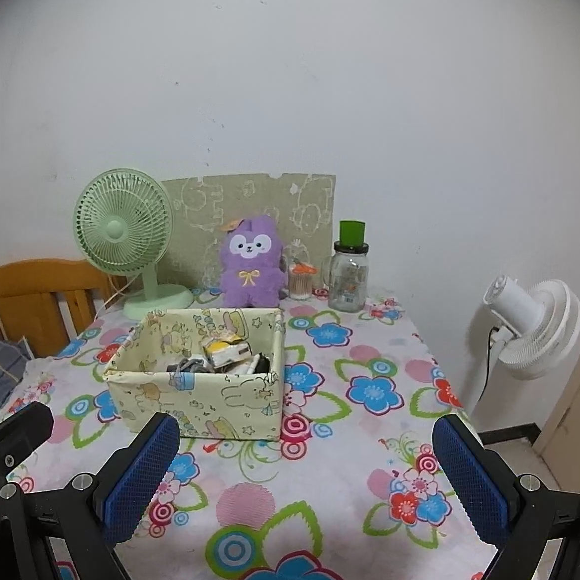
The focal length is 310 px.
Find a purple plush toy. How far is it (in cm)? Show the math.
Position in the image: (252, 264)
Opposite edges: (220, 262), (281, 261)
Size in pixels = √((281 − 220)² + (262 − 261)²) = 61 px
Real size ≈ 13.5 cm
Distance from the camera = focal length × real size ÷ size in pixels = 310 × 13.5 ÷ 61 = 68.6 cm
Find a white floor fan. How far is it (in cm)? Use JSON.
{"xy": [532, 326], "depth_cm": 62.3}
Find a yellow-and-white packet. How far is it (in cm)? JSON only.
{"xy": [228, 351], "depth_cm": 35.6}
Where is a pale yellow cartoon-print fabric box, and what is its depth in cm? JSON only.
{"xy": [203, 401], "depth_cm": 30.1}
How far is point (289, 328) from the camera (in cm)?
58.7
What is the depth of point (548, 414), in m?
1.096
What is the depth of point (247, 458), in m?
0.316
